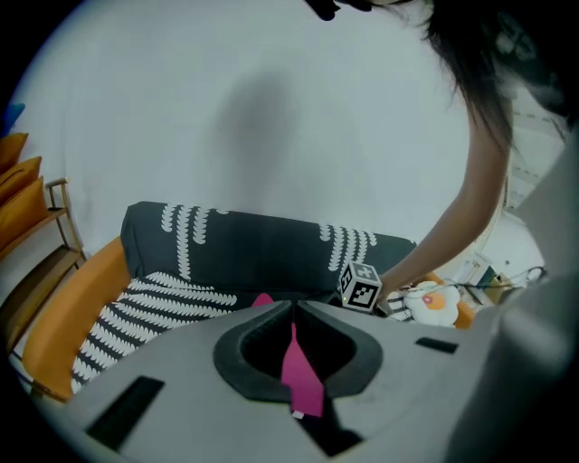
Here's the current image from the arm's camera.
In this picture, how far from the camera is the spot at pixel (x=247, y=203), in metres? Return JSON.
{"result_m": 0.475}
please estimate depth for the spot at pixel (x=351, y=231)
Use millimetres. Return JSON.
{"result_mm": 581}
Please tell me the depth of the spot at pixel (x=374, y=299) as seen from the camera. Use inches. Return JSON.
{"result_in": 9.3}
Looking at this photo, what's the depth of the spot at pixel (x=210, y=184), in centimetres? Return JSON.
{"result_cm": 42.2}
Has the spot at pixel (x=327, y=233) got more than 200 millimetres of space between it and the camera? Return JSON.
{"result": true}
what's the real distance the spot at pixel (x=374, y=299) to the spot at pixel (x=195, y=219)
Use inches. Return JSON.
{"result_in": 21.9}
